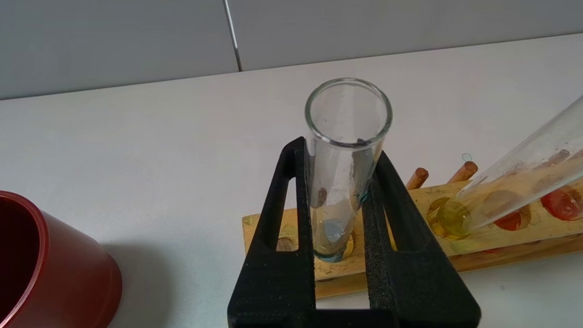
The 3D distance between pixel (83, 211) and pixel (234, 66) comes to 185 mm.
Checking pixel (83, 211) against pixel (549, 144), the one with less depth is pixel (549, 144).
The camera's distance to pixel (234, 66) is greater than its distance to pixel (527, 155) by 227 mm.
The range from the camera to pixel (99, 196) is 278 mm.
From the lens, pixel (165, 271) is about 245 mm away.
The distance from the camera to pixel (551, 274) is 231 mm.
